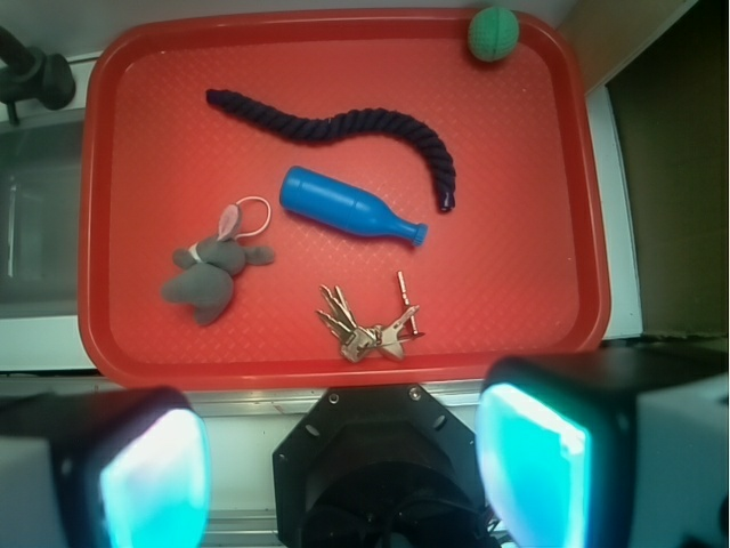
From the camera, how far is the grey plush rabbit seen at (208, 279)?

The depth is 272 mm.

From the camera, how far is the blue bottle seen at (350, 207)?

The depth is 272 mm.

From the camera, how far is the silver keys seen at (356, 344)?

The depth is 281 mm.

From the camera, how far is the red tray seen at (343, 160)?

The depth is 303 mm.

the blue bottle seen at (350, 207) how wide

Somewhere near 32 mm.

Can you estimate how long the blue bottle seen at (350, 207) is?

close to 111 mm

